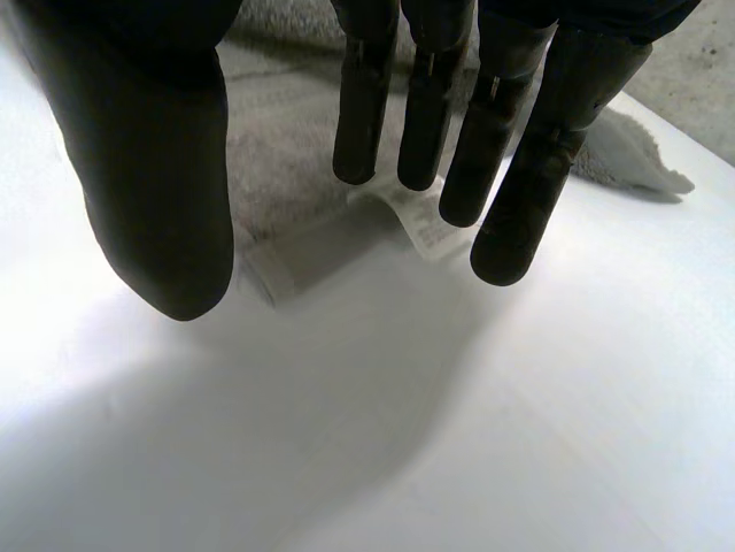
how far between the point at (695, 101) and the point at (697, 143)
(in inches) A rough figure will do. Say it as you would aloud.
Two inches.
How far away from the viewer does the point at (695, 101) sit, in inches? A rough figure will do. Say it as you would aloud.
Twenty-one inches.
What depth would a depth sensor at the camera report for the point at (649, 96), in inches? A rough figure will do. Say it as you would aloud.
Twenty-two inches.
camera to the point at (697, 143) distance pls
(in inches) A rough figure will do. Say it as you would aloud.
Twenty-one inches.
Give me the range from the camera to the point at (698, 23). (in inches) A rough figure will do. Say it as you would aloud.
Twenty inches.
